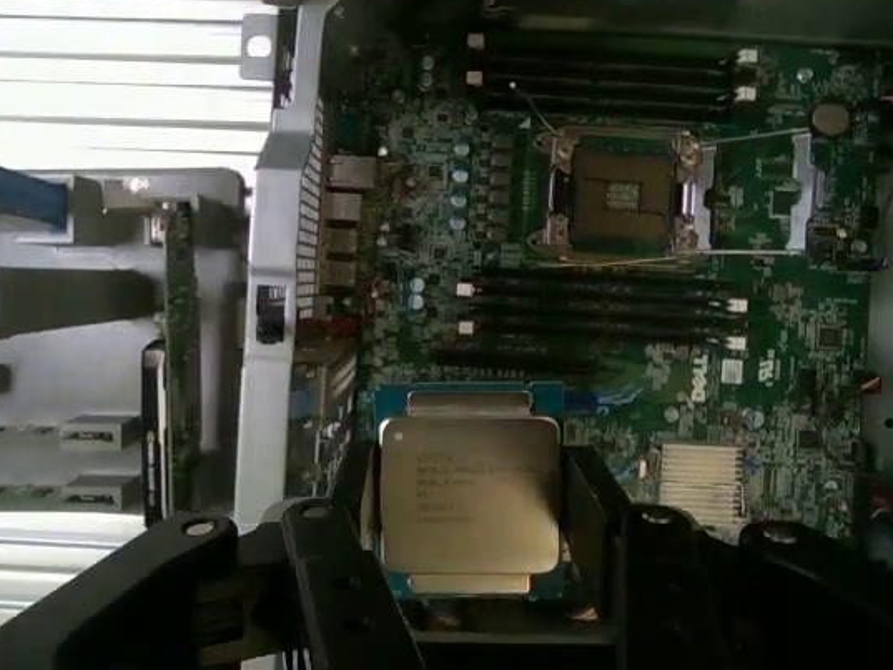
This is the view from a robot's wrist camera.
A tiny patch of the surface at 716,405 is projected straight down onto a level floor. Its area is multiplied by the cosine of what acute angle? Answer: 1°
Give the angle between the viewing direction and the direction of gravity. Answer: 3°
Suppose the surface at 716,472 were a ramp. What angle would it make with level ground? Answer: 4°
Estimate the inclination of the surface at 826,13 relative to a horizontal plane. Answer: 86°
